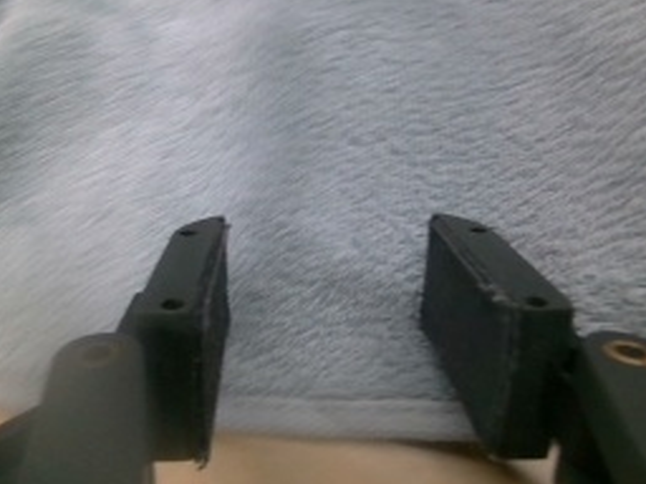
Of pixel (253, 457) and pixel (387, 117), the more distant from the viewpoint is pixel (387, 117).
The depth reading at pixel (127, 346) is 7 cm.
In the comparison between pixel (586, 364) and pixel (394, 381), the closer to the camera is pixel (586, 364).
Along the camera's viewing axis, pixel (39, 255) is 14 cm out.
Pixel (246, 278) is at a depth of 12 cm.
